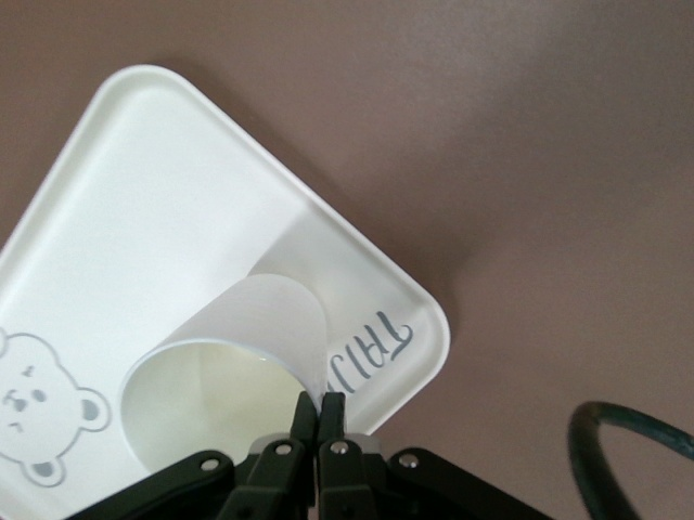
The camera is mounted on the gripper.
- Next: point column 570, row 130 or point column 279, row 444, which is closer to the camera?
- Point column 279, row 444.
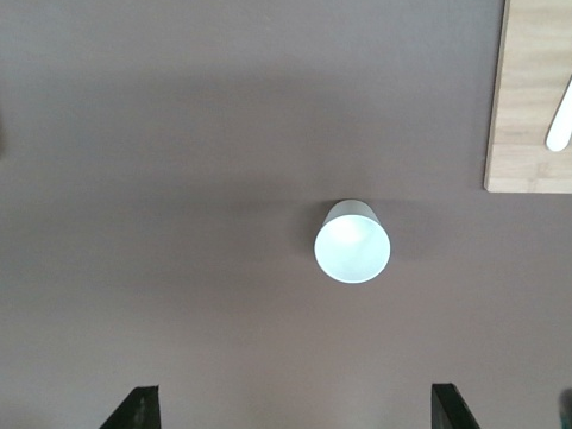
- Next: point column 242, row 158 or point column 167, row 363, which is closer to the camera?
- Point column 242, row 158.
